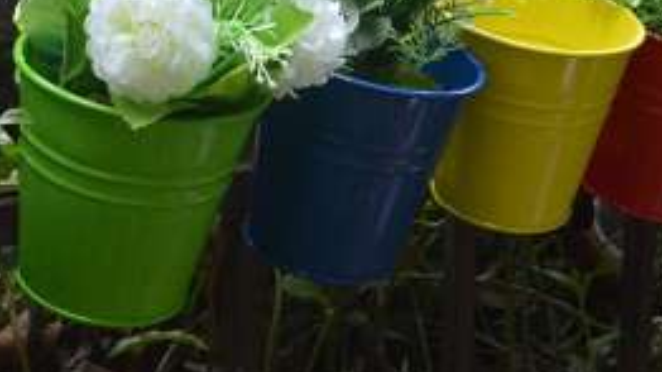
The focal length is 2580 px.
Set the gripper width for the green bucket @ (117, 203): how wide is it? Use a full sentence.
For the green bucket @ (117, 203), the width is 3.7 inches.
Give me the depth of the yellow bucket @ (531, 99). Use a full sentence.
Seen from the camera, the yellow bucket @ (531, 99) lies at a depth of 49.7 inches.
